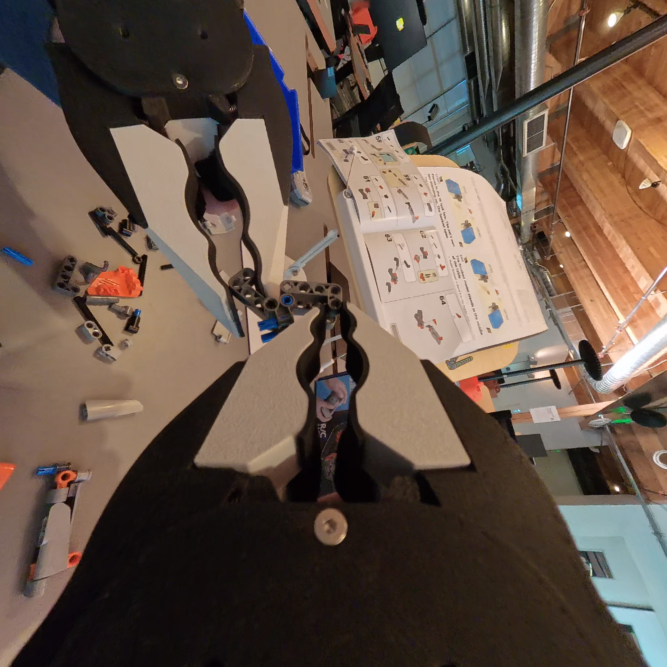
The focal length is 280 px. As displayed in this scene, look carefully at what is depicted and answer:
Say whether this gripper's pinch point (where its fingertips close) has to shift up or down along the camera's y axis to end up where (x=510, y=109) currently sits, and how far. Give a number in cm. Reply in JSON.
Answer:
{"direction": "up", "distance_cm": 69.4}

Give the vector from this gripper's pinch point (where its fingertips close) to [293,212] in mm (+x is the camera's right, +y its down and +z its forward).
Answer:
(-88, -248, 455)

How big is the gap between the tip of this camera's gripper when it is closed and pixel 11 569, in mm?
246

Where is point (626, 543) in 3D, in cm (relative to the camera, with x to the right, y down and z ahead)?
(476.2, 342.2, 455.3)

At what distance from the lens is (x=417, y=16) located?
13.928 feet

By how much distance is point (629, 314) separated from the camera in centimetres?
381.9

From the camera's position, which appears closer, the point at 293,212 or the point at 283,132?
the point at 283,132

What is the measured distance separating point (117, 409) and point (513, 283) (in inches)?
20.64

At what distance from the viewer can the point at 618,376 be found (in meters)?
3.916

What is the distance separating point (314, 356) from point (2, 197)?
28.1cm

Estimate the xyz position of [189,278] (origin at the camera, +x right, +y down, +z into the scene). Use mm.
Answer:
(-71, -27, 137)

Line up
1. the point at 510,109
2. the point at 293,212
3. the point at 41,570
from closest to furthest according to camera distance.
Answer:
the point at 41,570, the point at 293,212, the point at 510,109

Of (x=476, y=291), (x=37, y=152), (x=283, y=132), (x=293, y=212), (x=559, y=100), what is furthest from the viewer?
(x=559, y=100)

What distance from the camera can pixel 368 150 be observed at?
1.344 feet

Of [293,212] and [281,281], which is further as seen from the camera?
[293,212]

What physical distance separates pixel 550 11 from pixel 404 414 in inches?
242.80

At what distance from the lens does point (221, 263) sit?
1.247 feet

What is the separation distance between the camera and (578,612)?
4.3 cm

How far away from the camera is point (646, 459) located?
4782 millimetres

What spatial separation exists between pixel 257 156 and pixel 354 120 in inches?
116.14

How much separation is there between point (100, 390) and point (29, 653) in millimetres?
237

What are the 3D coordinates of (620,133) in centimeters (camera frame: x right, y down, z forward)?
(328.1, -228.7, 320.1)

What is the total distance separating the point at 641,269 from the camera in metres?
3.543

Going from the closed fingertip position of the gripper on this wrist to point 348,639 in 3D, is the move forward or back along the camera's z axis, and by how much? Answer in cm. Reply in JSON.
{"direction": "back", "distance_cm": 11.4}

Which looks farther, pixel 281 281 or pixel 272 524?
pixel 281 281

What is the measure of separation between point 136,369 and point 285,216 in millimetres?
210

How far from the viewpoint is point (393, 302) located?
13.92 inches
